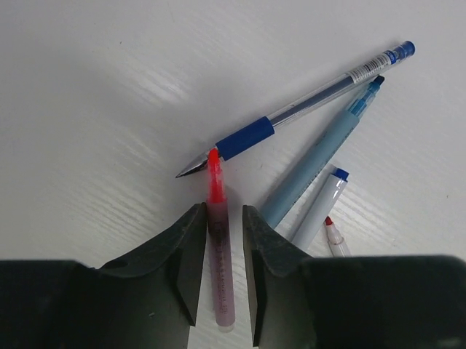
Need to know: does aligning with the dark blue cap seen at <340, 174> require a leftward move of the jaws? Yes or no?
no
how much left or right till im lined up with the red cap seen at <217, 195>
left by 0.3 cm
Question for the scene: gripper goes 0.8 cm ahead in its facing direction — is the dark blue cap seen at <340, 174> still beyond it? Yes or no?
yes
